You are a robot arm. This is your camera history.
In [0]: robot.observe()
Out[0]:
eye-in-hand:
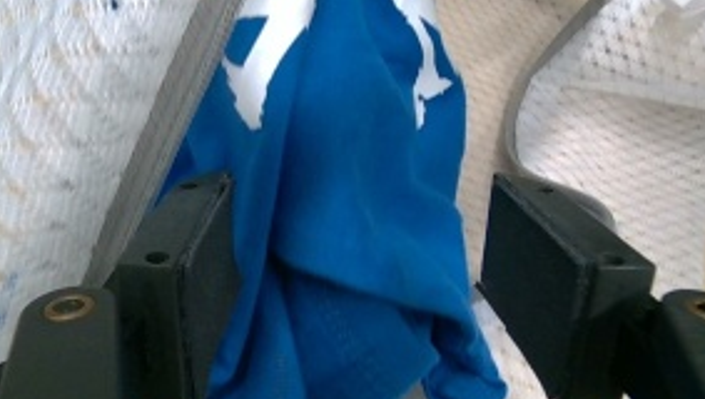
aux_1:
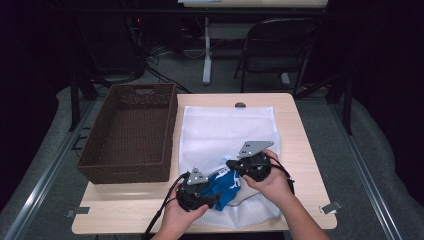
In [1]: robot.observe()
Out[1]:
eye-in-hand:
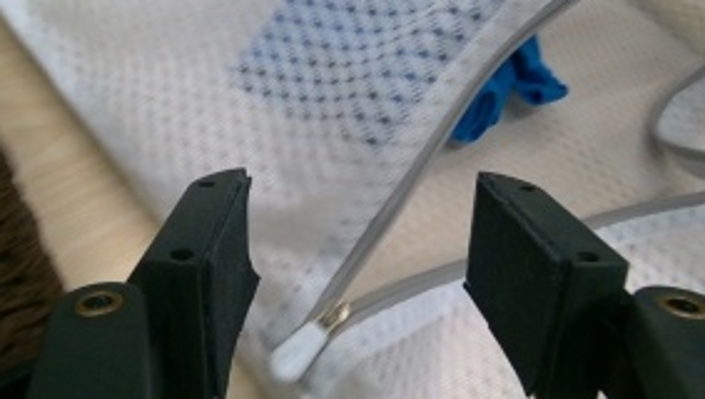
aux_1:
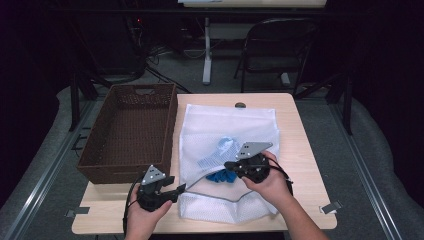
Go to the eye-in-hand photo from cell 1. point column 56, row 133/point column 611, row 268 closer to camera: point column 611, row 268
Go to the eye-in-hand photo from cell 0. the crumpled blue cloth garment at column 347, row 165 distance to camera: 10.2 centimeters
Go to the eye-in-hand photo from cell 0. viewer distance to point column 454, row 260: 12.1 centimeters
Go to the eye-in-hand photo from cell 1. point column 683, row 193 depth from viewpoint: 25.7 centimeters
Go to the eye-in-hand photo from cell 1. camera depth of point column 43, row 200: 18.1 centimeters
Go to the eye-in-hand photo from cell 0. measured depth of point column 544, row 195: 9.9 centimeters
